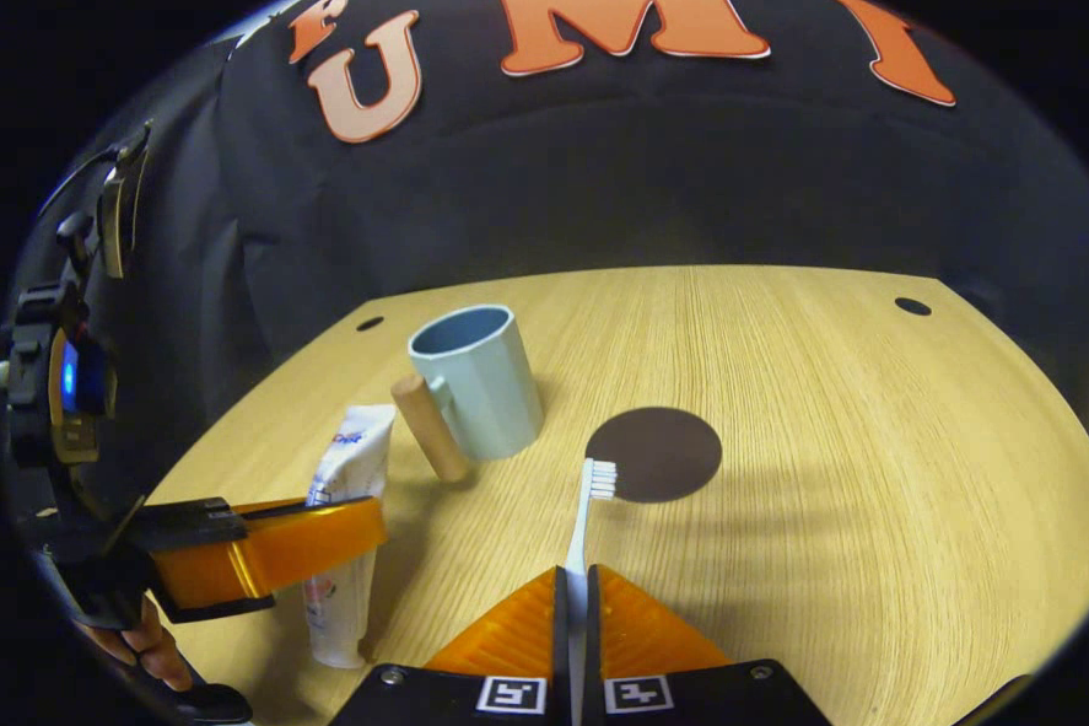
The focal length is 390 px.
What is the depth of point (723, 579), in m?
0.181
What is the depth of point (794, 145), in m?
0.355
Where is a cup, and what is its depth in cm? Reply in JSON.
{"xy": [478, 382], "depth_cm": 24.5}
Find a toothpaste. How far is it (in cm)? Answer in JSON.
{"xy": [344, 603], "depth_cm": 15.2}
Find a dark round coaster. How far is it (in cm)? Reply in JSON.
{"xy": [656, 453], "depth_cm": 26.5}
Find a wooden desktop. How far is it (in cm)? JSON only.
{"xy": [863, 491], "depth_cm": 19.5}
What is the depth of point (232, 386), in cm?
59.8
